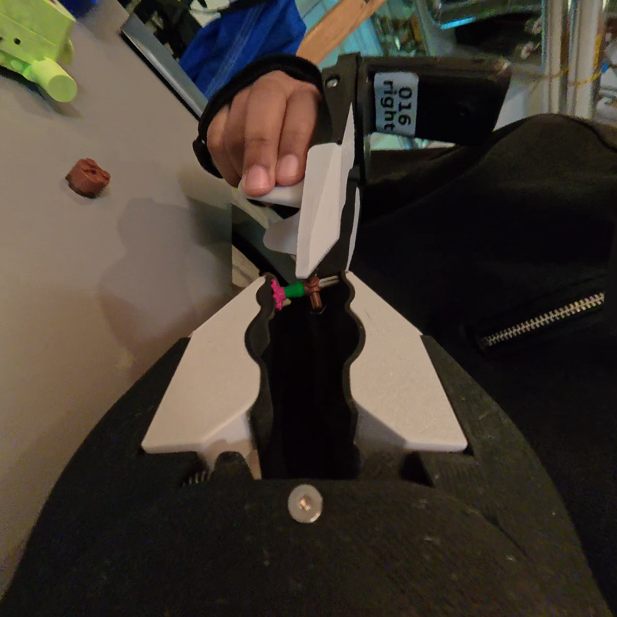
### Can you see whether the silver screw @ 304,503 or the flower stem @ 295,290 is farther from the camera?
The more distant is the flower stem.

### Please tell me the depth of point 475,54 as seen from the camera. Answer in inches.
Depth: 123.0 in.

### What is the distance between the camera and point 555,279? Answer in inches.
I'd estimate 7.3 in.

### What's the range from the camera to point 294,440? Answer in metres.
Point 294,440 sits about 0.192 m away.

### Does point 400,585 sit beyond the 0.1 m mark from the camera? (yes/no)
No.

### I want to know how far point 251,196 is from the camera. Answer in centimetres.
Point 251,196 sits about 14.9 cm away.

